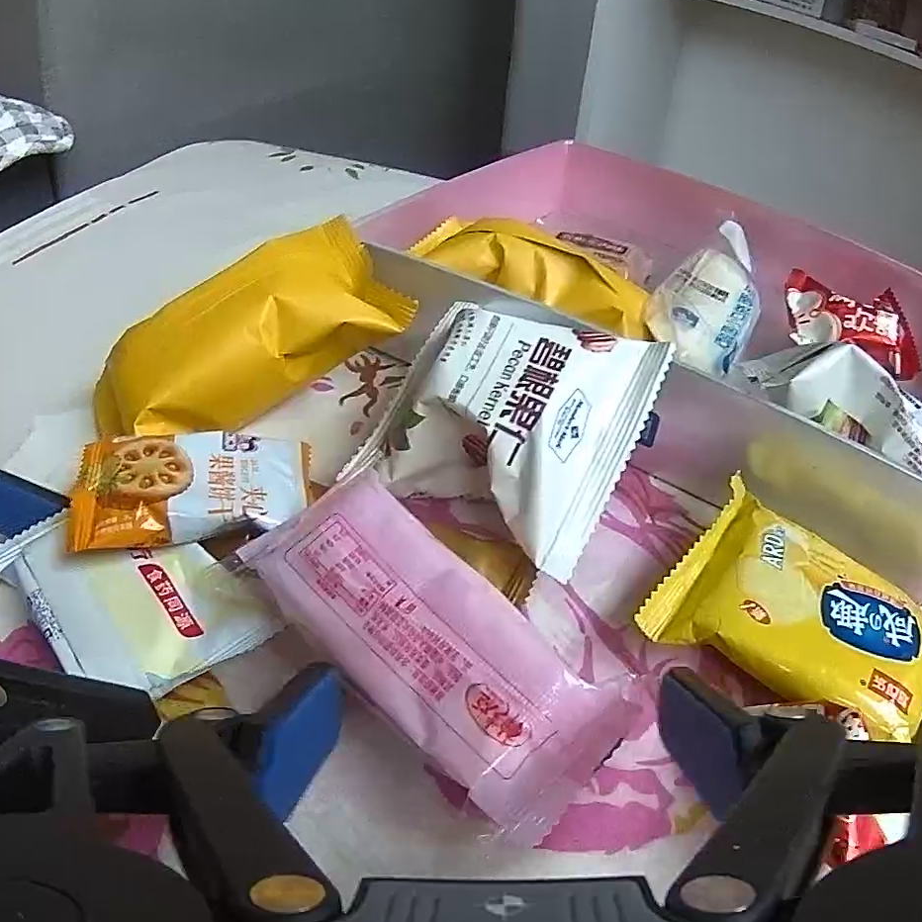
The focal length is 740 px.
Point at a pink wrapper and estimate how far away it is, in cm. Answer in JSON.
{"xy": [418, 632], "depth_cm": 15.6}
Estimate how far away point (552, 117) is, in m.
1.09
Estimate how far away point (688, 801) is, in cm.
16.6
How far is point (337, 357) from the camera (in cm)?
24.3
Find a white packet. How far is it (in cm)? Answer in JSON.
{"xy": [523, 414], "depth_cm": 19.2}
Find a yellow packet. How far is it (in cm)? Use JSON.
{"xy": [798, 614], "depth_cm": 18.4}
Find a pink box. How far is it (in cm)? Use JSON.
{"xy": [908, 524], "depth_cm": 20.4}
